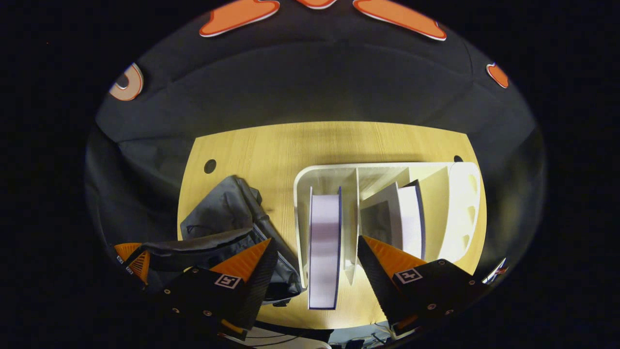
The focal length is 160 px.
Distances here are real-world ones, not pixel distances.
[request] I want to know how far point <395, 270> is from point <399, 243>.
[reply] ~7.0 cm
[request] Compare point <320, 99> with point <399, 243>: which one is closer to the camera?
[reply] Point <399, 243>
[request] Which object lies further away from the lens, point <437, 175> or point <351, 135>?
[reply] Point <351, 135>
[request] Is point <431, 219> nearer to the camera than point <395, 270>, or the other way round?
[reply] Point <395, 270>
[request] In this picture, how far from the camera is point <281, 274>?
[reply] ~27.7 cm
